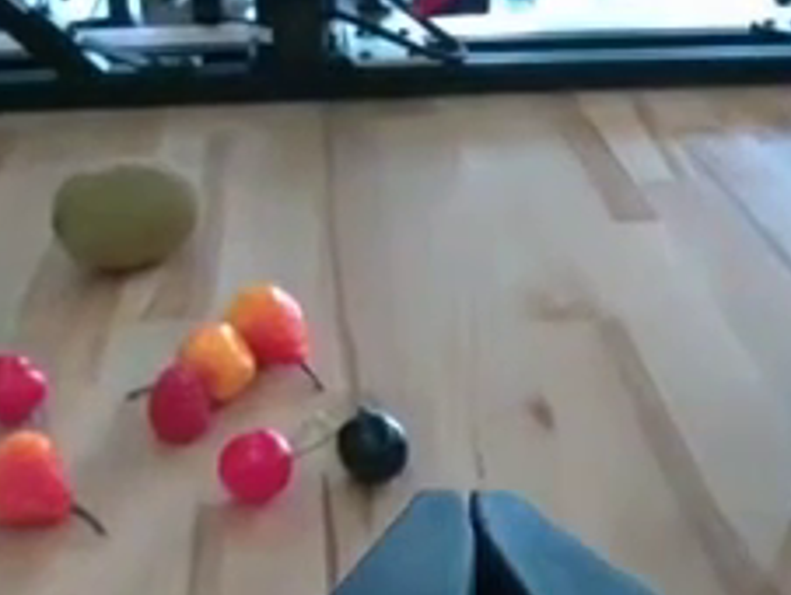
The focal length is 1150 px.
<question>How much jaw opening does the fruit located at (124, 208) require (mm)? No need to be exact. Digits only.</question>
<answer>63</answer>
<question>farther from camera: the fruit located at (124, 208) or the red berry located at (257, 453)?</question>
<answer>fruit</answer>
